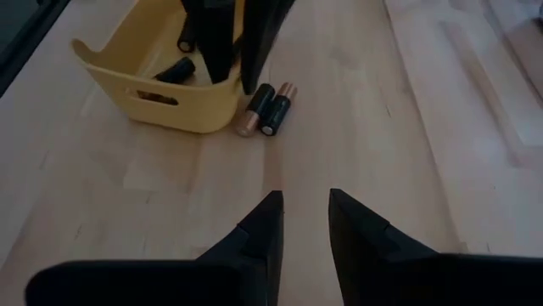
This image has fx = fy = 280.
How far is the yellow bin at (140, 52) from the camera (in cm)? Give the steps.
True span ≈ 10.9 cm
Edges: (120, 24), (221, 127)
Span in pixels = √((221 - 120)² + (127 - 24)²) = 144 px
Depth = focal length · true span / span in pixels = 280 · 10.9 / 144 = 21.2 cm
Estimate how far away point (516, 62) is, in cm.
30.4
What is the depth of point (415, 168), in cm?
21.4
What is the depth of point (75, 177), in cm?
17.8
